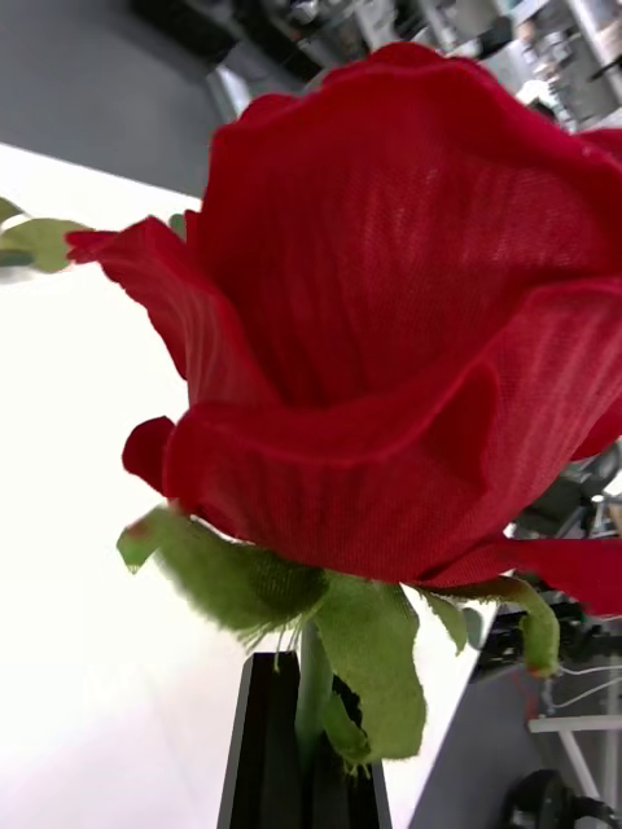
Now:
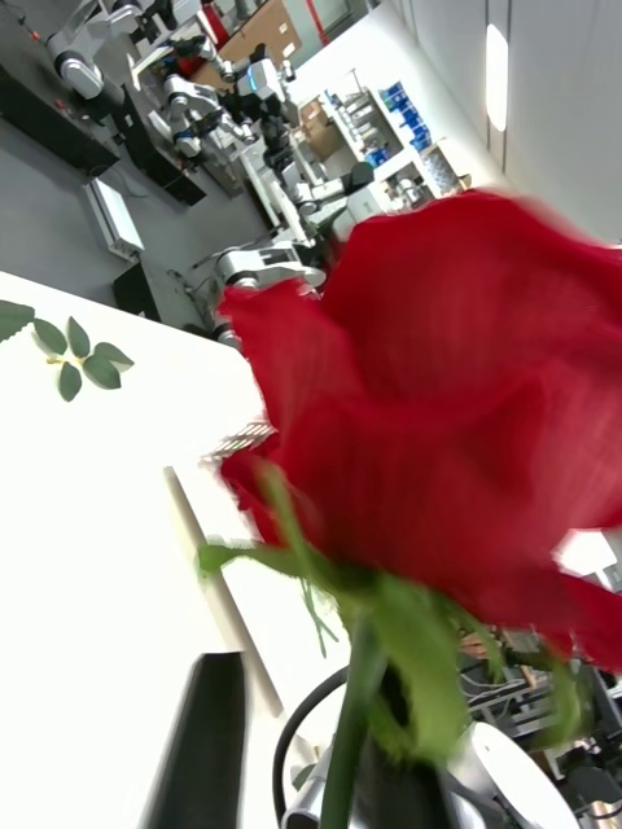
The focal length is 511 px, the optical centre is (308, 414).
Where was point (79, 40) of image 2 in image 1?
out of view
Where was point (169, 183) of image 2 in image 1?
[286, 59]
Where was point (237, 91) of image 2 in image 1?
out of view
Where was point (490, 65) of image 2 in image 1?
out of view
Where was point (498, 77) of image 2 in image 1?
out of view
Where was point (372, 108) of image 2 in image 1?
out of view
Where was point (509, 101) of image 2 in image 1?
out of view
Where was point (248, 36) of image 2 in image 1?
out of view
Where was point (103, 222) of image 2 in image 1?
[227, 113]
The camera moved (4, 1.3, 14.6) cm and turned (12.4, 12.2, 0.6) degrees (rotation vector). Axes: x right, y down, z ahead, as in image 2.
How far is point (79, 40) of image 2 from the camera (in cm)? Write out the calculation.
In image 1: out of view, so can't triangulate
Estimated depth ≈ 223.7 cm
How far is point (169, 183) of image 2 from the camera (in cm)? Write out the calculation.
In image 1: (286, 59)
Lens distortion: too large to triangulate
Estimated depth ≈ 356.1 cm
